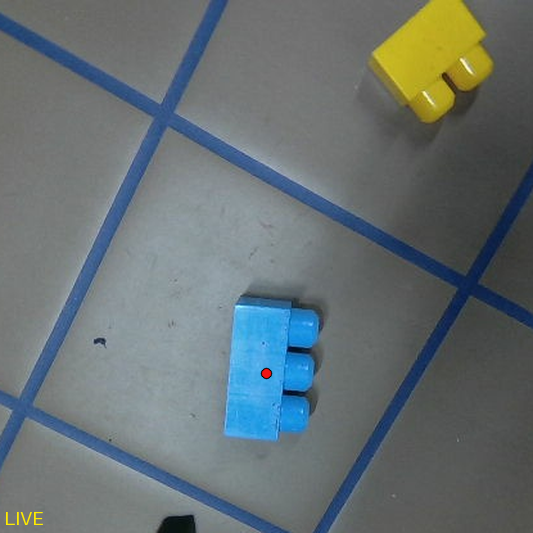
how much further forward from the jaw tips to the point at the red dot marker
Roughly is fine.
approximately 25 centimeters
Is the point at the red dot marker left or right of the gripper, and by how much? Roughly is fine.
left: 6 centimeters
